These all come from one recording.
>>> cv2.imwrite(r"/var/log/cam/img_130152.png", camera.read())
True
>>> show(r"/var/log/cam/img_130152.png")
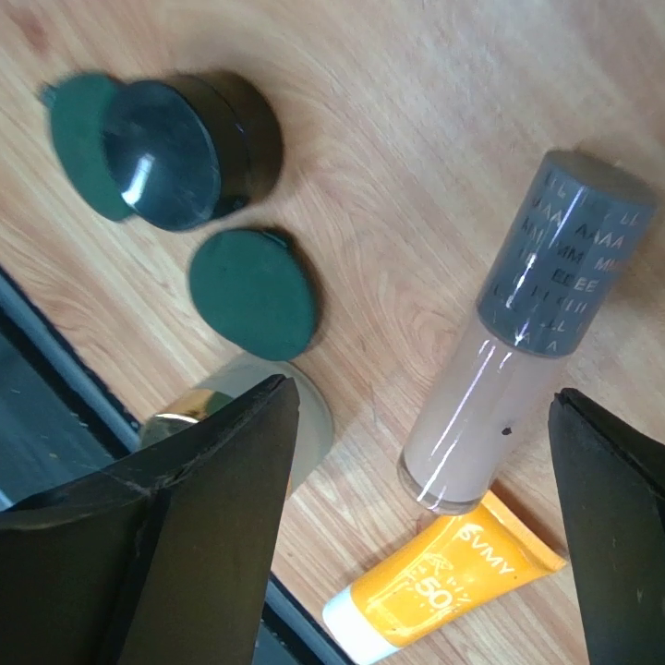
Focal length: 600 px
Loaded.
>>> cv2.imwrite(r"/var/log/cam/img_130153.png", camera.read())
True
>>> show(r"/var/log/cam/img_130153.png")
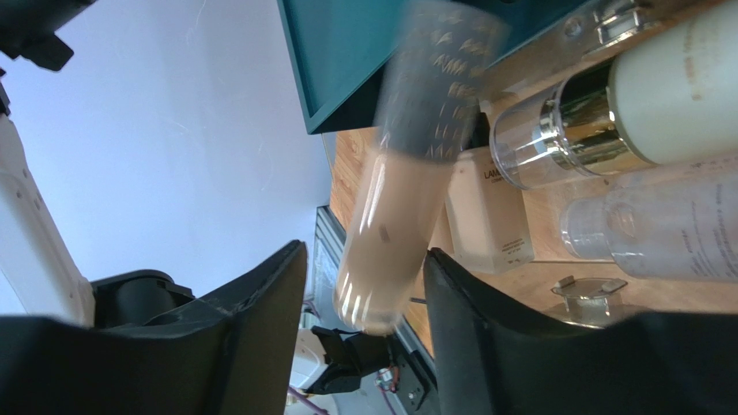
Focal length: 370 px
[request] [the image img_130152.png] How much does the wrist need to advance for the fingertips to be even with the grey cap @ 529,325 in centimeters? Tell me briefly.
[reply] 1.7cm.
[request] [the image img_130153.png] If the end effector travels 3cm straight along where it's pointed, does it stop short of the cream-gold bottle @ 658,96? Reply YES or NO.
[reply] NO
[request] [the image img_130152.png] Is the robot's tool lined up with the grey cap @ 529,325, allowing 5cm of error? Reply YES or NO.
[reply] YES
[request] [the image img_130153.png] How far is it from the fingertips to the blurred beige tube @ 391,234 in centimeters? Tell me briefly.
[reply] My estimate: 1.6cm.
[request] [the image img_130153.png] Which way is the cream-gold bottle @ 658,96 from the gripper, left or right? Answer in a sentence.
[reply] I'm going with right.
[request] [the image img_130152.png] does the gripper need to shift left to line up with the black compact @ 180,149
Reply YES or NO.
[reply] YES
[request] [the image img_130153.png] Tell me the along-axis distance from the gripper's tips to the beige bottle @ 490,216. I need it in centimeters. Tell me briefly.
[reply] The beige bottle @ 490,216: 4.5cm.
